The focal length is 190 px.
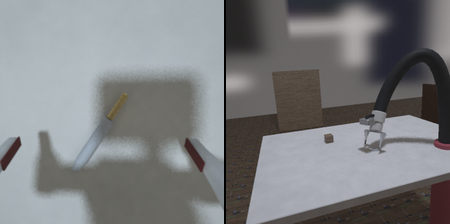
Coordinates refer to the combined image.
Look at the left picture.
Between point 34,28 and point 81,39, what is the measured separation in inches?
1.29

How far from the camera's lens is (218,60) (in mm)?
113

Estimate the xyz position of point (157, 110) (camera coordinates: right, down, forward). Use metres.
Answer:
(0.027, -0.001, 0.116)

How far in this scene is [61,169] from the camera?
120 mm

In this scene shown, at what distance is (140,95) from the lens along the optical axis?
0.12 metres

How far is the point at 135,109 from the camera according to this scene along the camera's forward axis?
0.384ft

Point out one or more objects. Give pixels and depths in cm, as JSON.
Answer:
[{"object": "plug", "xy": [98, 135], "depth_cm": 11.1}]

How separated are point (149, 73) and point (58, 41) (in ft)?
0.20

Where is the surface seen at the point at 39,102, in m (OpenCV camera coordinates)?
(-0.047, -0.006, 0.122)

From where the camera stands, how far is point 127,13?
0.385 feet

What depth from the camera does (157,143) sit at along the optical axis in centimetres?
11.6

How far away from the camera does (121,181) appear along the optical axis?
0.12 meters

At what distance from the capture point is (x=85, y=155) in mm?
112

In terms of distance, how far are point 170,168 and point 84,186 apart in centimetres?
5.4

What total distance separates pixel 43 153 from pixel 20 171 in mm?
20
